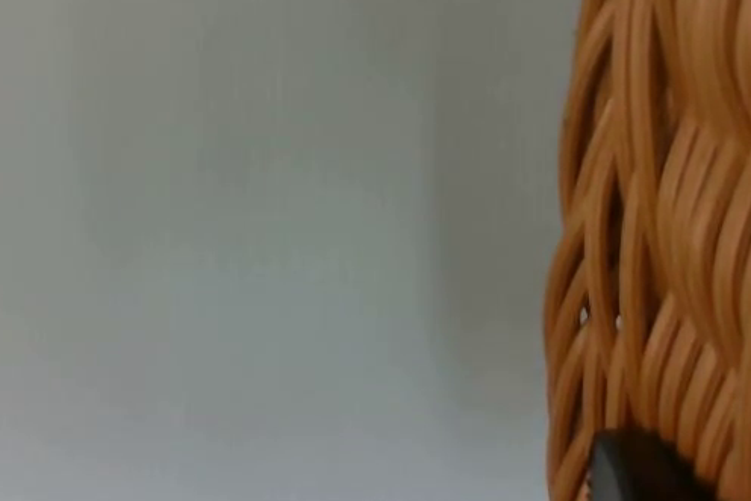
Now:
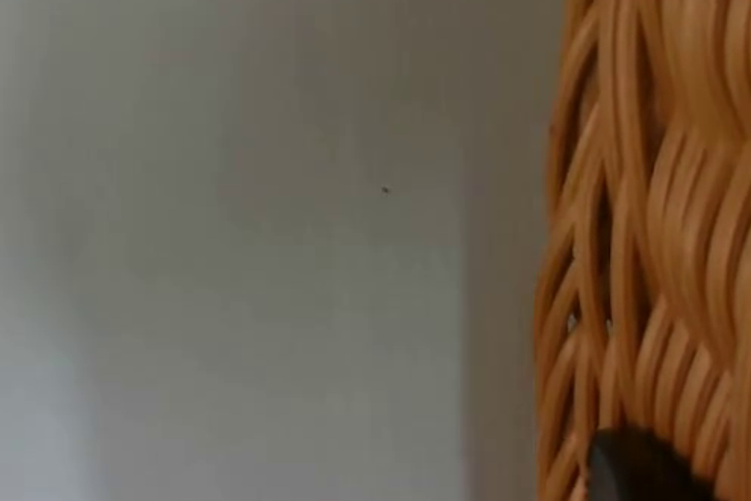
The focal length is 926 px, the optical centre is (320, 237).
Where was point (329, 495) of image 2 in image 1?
[537, 226]
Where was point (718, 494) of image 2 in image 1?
on the gripper
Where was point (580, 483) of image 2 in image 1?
on the gripper
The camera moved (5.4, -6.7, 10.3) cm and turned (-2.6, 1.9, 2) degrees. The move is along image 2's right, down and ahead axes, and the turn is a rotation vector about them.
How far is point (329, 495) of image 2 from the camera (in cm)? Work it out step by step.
Same point in image 1: (537, 226)
Lens distortion: small
Corrected for the turn = (537, 226) rotated by (2.6, -1.9, -2) degrees = (504, 177)
Shift in y = 177 - 495 = -318 px
Pixels from centre = 177 - 237 = -60 px
Depth = (focal length · move down - pixels from centre · move ahead) / shift = (926 · (-6.7) - (-60) · 10.3) / (-318) = (-6204.2 - (-618)) / (-318) = -5586.2 / (-318) = 17.6 cm
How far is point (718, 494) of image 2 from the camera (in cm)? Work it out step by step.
Same point in image 1: it moves with the camera, so can't triangulate
Estimated depth ≈ 10.4 cm
